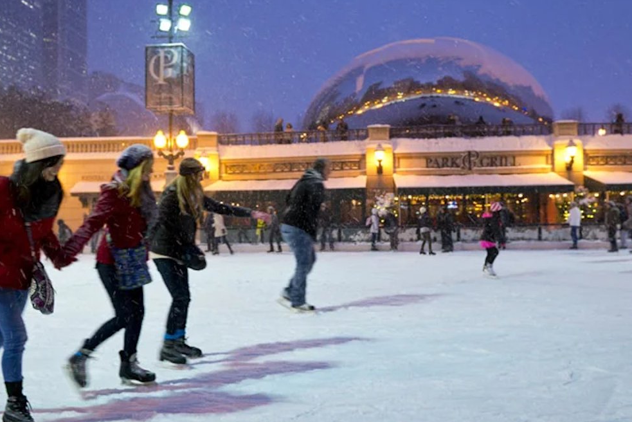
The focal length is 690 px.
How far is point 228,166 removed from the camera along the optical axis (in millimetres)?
30303

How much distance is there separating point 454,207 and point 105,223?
2598 cm

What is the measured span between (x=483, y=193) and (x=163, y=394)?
81.4 feet

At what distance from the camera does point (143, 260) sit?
385 cm

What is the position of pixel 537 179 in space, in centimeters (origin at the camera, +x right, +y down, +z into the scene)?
(887, -127, 2774)

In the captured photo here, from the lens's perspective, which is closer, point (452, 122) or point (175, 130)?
point (452, 122)

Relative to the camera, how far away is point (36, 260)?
315 cm

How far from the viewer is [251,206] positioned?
2943 centimetres

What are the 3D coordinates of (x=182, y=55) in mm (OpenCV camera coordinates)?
(-3198, -3714, 16436)

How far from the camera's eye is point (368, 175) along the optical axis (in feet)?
94.3

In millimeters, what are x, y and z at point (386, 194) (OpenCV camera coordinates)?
(2773, -651, 27385)

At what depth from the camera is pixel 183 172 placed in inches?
184

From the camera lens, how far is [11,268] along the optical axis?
9.83ft

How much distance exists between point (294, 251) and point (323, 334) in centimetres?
122

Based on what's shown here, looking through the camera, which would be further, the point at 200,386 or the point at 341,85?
the point at 341,85

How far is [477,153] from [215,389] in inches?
1042

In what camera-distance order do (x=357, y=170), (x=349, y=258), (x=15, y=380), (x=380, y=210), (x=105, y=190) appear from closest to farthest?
(x=15, y=380) → (x=105, y=190) → (x=349, y=258) → (x=380, y=210) → (x=357, y=170)

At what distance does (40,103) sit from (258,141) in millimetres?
22862

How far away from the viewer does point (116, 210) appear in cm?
376

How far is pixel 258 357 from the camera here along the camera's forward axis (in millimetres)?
4785

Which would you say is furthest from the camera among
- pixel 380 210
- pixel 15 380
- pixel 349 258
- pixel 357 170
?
pixel 357 170

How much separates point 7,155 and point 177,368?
2908cm

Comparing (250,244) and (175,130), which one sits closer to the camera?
(250,244)
